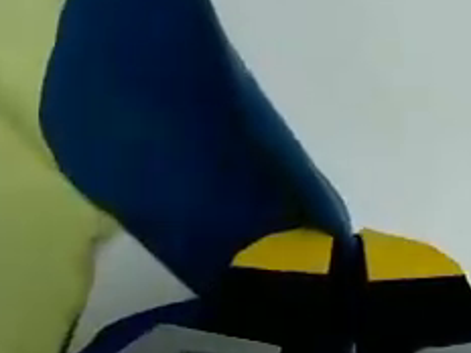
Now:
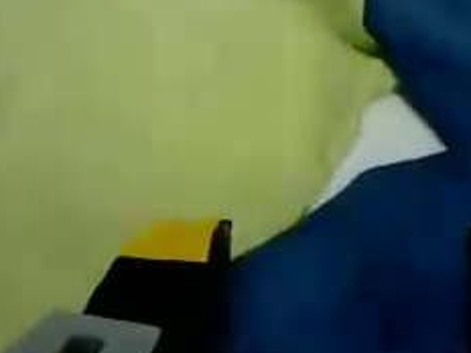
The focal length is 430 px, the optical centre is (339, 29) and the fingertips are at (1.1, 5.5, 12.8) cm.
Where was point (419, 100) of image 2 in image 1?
[147, 245]
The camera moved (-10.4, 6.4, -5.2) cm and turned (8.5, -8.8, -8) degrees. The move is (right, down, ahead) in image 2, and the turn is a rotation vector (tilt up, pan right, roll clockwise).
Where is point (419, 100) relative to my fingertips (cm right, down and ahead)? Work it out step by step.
Same point in image 1: (147, 245)
Lens distortion: too large to triangulate
Depth ≈ 18.9 cm
Right of the camera = (x − centre x) × depth ÷ focal length = (419 − 339) × 18.9 ÷ 430 = 3.5 cm
Down from the camera = (y − centre y) × depth ÷ focal length = (100 − 29) × 18.9 ÷ 430 = 3.1 cm
From the fingertips = (right, down, depth) − fingertips = (3.5, 3.1, 18.9) − (1.1, 5.5, 12.8) = (2.4, -2.4, 6.1) cm
Between the fingers? no
